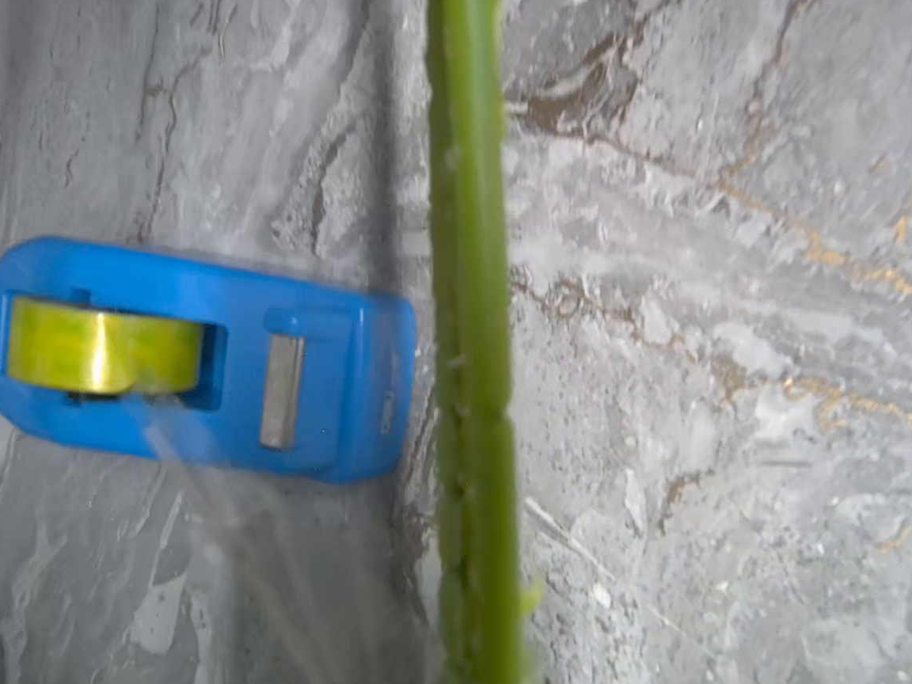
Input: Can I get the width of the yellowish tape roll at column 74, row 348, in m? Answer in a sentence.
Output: A gripper closing on the yellowish tape roll at column 74, row 348 needs an opening of about 0.019 meters.
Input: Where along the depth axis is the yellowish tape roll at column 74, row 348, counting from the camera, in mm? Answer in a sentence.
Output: The yellowish tape roll at column 74, row 348 has a depth from the camera of 128 millimeters.
